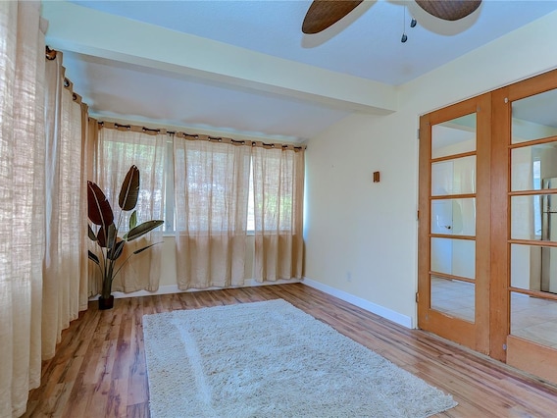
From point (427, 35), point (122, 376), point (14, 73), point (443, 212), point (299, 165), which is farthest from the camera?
point (299, 165)

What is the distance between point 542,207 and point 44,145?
3.52 m

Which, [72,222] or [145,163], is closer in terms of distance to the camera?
[72,222]

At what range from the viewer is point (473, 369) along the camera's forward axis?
217 cm

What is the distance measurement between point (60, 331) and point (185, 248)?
76.6 inches

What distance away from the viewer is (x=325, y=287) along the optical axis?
4.27 meters

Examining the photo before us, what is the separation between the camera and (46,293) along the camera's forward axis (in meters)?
1.93

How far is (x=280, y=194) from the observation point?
4.67 metres

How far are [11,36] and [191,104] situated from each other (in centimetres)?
215

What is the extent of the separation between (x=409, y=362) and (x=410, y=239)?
1.22m

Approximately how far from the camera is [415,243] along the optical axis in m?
2.95

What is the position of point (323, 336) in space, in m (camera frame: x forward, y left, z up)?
(2.65, -0.42, -1.21)

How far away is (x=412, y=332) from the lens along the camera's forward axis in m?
2.85

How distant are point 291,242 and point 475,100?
10.2 feet

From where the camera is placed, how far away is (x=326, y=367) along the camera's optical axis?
210cm

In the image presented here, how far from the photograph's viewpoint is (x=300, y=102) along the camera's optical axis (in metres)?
3.42

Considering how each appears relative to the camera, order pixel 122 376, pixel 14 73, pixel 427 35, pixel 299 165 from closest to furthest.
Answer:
1. pixel 14 73
2. pixel 122 376
3. pixel 427 35
4. pixel 299 165

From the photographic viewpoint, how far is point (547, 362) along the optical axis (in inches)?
79.0

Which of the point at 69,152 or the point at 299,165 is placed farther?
the point at 299,165

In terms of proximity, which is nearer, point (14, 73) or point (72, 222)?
point (14, 73)

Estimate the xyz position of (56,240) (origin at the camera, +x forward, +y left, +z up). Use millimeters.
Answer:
(2058, 1723, -247)

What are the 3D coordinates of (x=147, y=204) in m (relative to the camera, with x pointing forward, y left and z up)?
(3.78, 1.84, 0.06)

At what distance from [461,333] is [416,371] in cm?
76
